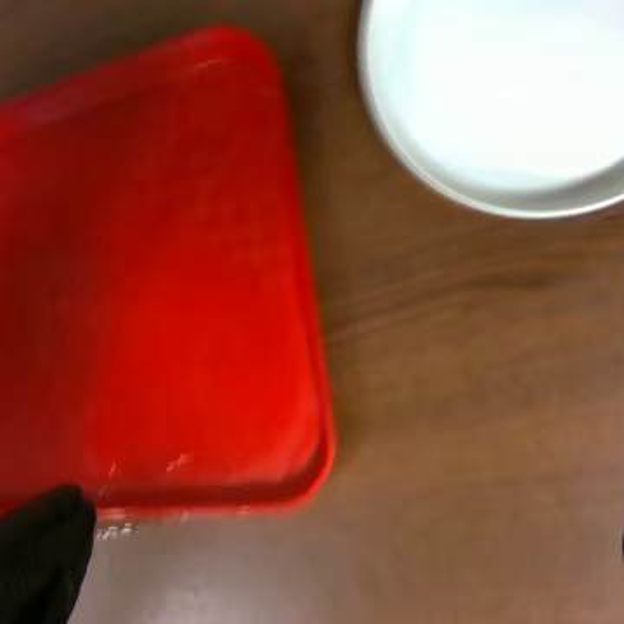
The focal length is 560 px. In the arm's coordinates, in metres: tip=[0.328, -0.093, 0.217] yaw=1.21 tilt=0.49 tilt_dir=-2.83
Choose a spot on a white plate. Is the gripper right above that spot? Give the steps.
White plate: pixel (546, 101)
Where the gripper would land: (488, 351)
Offset right in the image ≈ 0.029 m
Offset up in the image ≈ 0.137 m
Image right, in the arm's axes = (cos(yaw), sin(yaw)) = (cos(1.21), sin(1.21)) = (0.353, 0.936)
Image up, in the arm's axes = (-sin(yaw), cos(yaw)) = (-0.936, 0.353)
Move = offset right * image right + offset up * image up = 0.029 * (0.353, 0.936) + 0.137 * (-0.936, 0.353) = (-0.118, 0.076) m
Target = tip + move = (0.328, -0.093) + (-0.118, 0.076) = (0.210, -0.017) m
Length of the move = sqrt((-0.118)^2 + 0.076^2) = 0.140 m
Lined up (within 0.02 m)? 0.140 >= 0.02, so no
